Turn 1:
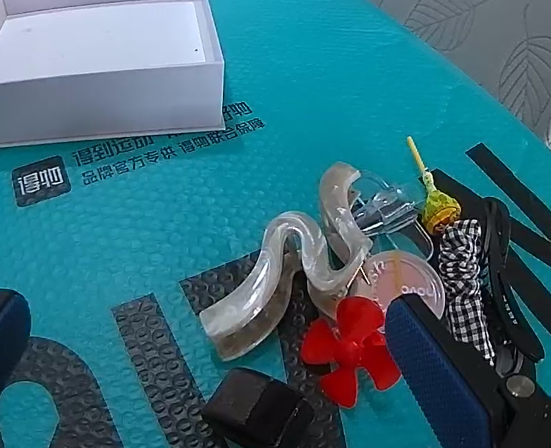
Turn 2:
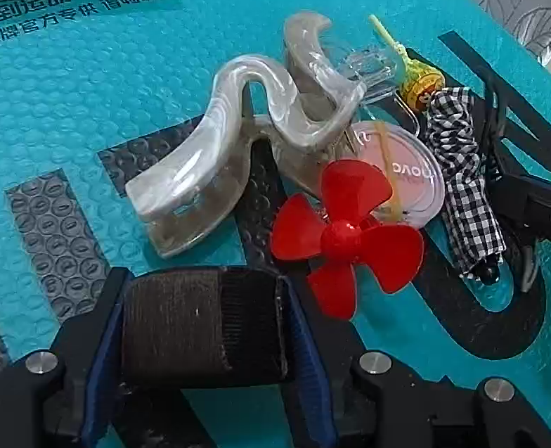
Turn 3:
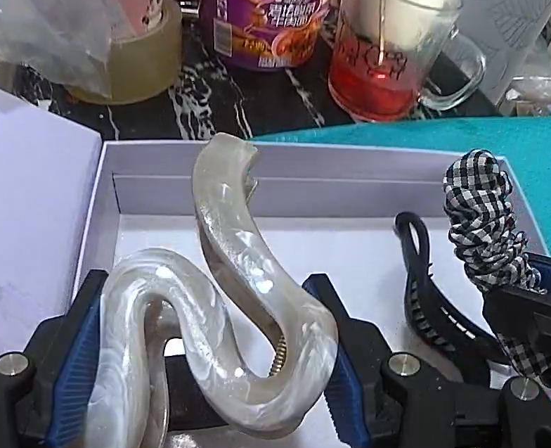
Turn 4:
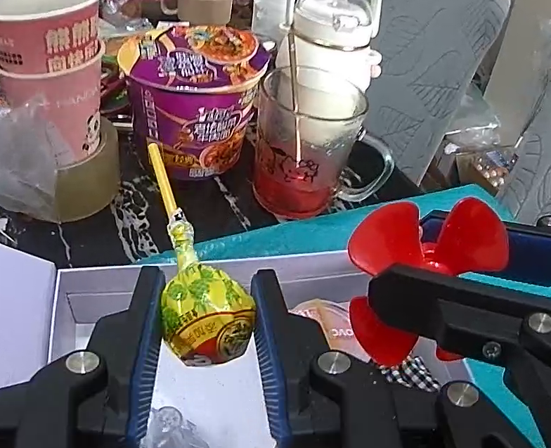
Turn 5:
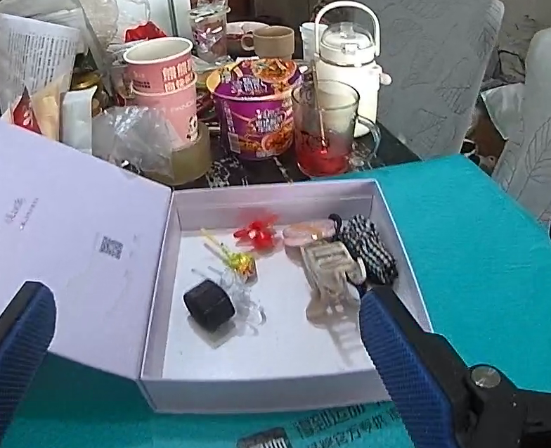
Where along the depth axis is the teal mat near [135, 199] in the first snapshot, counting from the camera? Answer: 25.8 centimeters
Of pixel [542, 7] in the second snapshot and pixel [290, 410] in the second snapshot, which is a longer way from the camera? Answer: Pixel [542, 7] in the second snapshot
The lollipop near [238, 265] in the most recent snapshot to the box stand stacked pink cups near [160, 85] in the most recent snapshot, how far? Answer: 23.4 centimeters
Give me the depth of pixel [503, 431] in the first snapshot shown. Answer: 6.5 centimeters
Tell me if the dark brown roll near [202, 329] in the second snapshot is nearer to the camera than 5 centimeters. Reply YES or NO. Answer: NO
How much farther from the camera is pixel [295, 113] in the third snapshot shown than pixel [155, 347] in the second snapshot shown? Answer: 22.8 centimeters
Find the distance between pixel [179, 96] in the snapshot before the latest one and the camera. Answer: 31.7 centimeters
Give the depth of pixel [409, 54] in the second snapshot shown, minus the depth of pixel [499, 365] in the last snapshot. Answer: -9.0 centimeters
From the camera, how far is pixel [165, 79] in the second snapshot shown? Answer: 18.4 centimeters
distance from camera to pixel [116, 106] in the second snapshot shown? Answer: 17.0 centimeters
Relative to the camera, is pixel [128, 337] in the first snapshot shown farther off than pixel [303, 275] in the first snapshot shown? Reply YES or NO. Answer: NO
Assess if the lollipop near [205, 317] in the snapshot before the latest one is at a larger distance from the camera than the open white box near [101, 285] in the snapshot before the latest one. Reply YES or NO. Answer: NO
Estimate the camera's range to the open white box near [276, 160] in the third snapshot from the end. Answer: 20.6 centimeters
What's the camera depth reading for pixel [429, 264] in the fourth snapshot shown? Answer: 11.6 centimeters
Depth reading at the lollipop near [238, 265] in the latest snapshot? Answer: 41.5 centimeters
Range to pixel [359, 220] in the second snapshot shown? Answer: 14.2 centimeters
